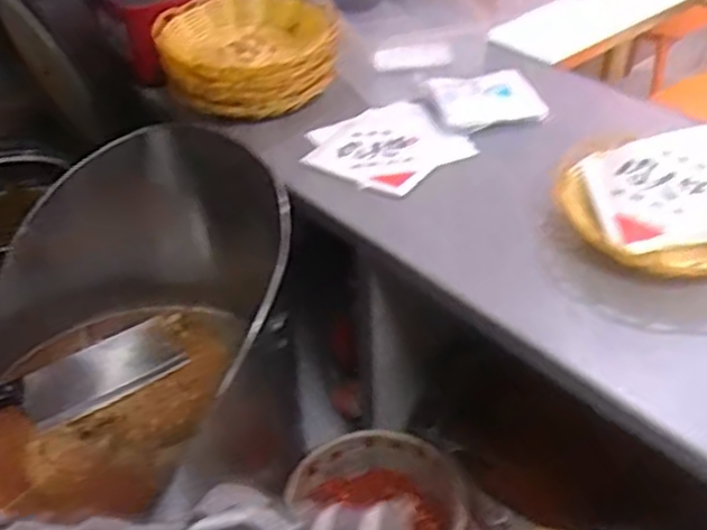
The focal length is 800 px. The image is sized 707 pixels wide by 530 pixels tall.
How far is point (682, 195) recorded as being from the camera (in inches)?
25.29

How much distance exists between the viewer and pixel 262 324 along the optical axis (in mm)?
696

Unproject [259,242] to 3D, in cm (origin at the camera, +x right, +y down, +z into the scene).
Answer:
(-11.5, -2.8, 99.1)

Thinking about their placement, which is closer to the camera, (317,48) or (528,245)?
(528,245)

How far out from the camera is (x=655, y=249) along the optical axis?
62.9cm

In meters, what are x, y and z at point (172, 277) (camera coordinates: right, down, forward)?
(-0.226, 0.015, 1.012)

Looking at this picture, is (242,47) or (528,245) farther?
(242,47)

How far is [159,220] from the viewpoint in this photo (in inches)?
37.90

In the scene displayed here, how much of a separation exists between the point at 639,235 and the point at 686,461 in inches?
7.49

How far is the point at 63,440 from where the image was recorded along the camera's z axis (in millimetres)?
842

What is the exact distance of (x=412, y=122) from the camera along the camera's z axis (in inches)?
32.29

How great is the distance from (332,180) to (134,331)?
336mm

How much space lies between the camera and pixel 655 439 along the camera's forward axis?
1.734 feet

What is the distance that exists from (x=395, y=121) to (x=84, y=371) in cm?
43.7

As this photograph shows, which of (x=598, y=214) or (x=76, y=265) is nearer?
(x=598, y=214)

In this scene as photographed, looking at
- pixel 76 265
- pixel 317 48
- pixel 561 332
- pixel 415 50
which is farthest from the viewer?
pixel 76 265

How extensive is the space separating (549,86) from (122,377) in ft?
1.86

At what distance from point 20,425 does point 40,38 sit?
42.9cm

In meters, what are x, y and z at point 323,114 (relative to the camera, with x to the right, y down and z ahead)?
(-0.032, -0.164, 0.869)

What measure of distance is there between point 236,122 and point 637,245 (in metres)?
0.43

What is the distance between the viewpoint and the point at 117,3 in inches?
33.36

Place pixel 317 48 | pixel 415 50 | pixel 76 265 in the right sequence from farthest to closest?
pixel 76 265 > pixel 415 50 > pixel 317 48

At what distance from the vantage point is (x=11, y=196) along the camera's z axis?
103.2 centimetres
